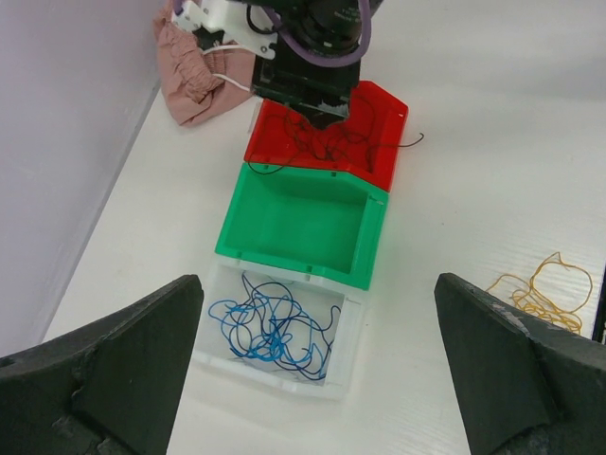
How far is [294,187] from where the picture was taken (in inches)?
20.54

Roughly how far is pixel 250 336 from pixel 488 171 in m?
0.357

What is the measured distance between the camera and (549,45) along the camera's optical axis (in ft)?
1.652

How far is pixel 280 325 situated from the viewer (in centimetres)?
50.6

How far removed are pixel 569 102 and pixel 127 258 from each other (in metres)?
0.642

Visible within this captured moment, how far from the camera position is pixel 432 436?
42.1cm

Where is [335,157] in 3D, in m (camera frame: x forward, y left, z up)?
(0.533, -0.043, 0.091)

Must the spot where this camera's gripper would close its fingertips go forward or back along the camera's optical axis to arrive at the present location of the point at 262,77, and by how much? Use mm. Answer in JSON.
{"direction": "forward", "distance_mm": 220}

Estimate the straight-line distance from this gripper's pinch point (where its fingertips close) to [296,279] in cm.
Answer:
29.8

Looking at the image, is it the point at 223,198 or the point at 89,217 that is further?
the point at 89,217

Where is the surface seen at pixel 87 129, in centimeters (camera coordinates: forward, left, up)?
(65.9, 33.9, 15.5)

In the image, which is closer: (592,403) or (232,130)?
(592,403)

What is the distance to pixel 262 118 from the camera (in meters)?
0.529

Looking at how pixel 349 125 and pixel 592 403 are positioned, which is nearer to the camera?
pixel 592 403

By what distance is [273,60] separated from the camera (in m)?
0.365

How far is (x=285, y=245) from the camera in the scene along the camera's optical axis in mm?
547

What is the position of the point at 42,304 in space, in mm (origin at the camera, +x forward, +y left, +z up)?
(653, 406, -121)

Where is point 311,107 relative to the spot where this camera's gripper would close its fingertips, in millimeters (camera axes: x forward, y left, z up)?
(248, -3, 135)

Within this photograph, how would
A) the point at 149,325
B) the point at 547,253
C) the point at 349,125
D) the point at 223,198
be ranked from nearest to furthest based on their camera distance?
the point at 149,325 < the point at 547,253 < the point at 349,125 < the point at 223,198

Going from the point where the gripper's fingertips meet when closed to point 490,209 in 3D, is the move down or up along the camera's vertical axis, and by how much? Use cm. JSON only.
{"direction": "up", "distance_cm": 4.1}

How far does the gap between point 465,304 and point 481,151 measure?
0.433 metres

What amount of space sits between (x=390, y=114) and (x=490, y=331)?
445 millimetres

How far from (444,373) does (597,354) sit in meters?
0.398

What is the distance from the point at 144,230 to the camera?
0.642 meters

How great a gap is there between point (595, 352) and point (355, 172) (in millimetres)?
401

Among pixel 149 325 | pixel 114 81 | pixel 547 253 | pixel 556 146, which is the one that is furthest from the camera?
pixel 114 81

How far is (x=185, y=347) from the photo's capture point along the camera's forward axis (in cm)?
13.0
